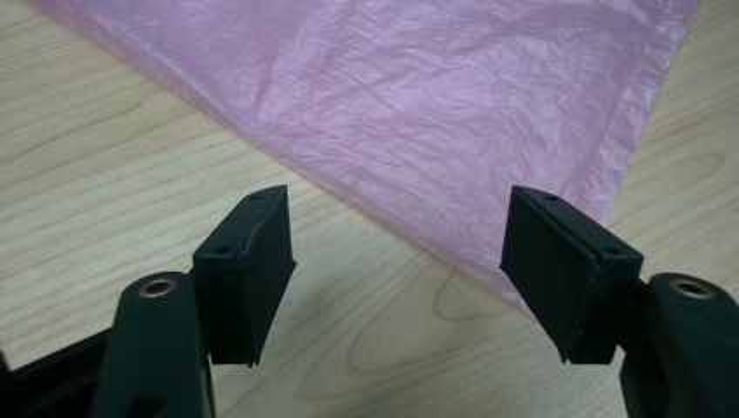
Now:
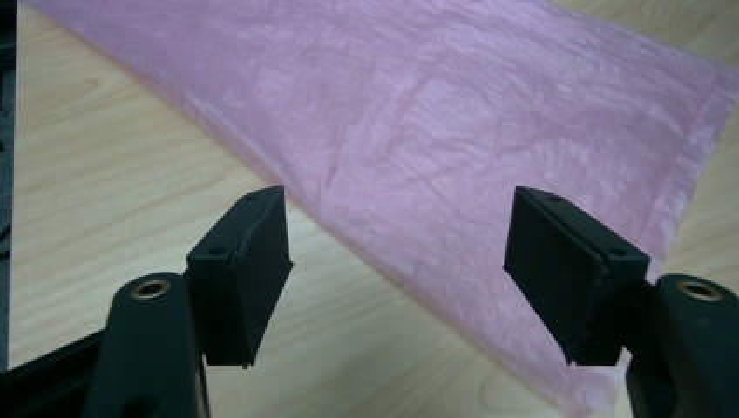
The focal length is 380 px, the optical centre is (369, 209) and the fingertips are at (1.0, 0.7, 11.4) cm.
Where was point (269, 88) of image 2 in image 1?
[192, 8]
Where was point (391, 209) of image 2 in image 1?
[331, 120]
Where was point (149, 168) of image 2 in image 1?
[53, 100]
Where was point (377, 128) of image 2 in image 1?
[314, 40]
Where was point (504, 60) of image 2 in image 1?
out of view
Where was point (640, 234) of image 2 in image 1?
[607, 126]
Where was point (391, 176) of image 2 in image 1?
[330, 87]
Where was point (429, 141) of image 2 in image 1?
[372, 50]
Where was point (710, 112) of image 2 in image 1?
[678, 2]
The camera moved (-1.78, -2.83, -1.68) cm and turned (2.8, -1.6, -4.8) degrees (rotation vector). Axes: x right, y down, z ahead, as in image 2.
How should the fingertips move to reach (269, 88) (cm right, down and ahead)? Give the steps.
Match in image 1: (192, 8)
Lens distortion: small
With the camera's turn undone = (192, 8) rotated by (-2.8, 1.6, 4.8) degrees = (225, 20)
Disparity in y = 20 - 88 = -68 px
Pixels from centre = 20 - 209 = -189 px
Depth = (focal length * move down - pixels from centre * move ahead) / disparity = (380 * (-2.83) - (-189) * (-1.68)) / (-68) = (-1075.4 - 317.52) / (-68) = -1392.92 / (-68) = 20.5 cm
Right of the camera = (x - centre x) * depth / focal length = (269 - 369) * 20.5 / 380 = -5.4 cm
Down from the camera = (y - centre y) * depth / focal length = (88 - 209) * 20.5 / 380 = -6.5 cm
From the fingertips = (right, down, depth) - fingertips = (-5.4, -6.5, 20.5) - (1.0, 0.7, 11.4) = (-6.4, -7.2, 9.1) cm
Between the fingers? no
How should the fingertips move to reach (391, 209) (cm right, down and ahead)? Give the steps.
Match in image 1: (331, 120)
Lens distortion: small
With the camera's turn undone = (331, 120) rotated by (-2.8, 1.6, 4.8) degrees = (349, 137)
Disparity in y = 137 - 209 = -72 px
Pixels from centre = 137 - 209 = -72 px
Depth = (focal length * move down - pixels from centre * move ahead) / disparity = (380 * (-2.83) - (-72) * (-1.68)) / (-72) = (-1075.4 - 120.96) / (-72) = -1196.36 / (-72) = 16.6 cm
Right of the camera = (x - centre x) * depth / focal length = (391 - 369) * 16.6 / 380 = 1.0 cm
Down from the camera = (y - centre y) * depth / focal length = (209 - 209) * 16.6 / 380 = 0.0 cm
From the fingertips = (right, down, depth) - fingertips = (1.0, 0.0, 16.6) - (1.0, 0.7, 11.4) = (0.0, -0.7, 5.2) cm
Between the fingers? no
